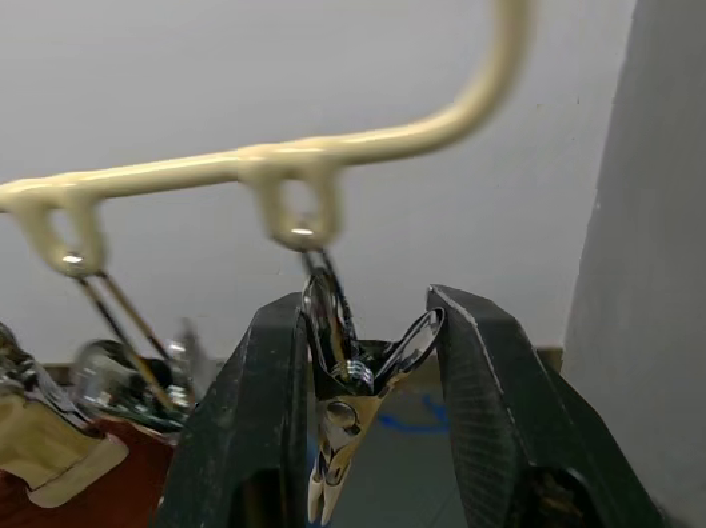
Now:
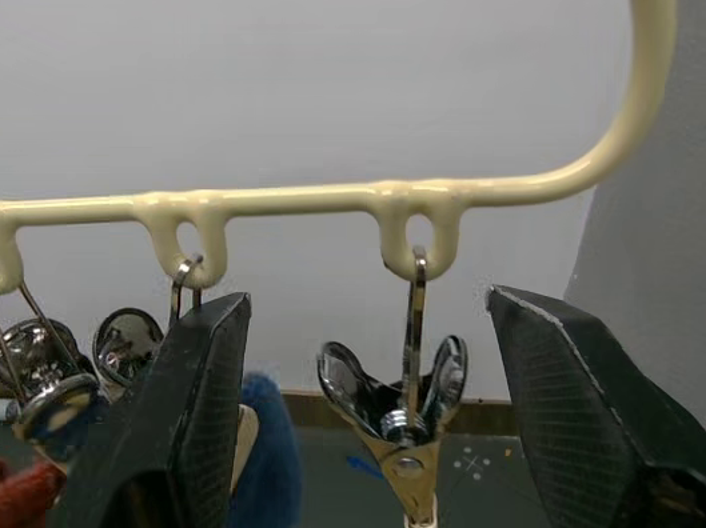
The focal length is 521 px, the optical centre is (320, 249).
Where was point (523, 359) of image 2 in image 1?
on the gripper
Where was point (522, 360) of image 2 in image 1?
on the gripper
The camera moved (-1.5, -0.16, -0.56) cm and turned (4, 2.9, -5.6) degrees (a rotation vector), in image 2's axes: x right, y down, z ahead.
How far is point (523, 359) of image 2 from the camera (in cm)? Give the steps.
Match in image 1: it moves with the camera, so can't triangulate
Estimated depth ≈ 9.1 cm
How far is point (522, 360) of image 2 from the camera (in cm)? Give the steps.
Match in image 1: it moves with the camera, so can't triangulate
Estimated depth ≈ 9.2 cm
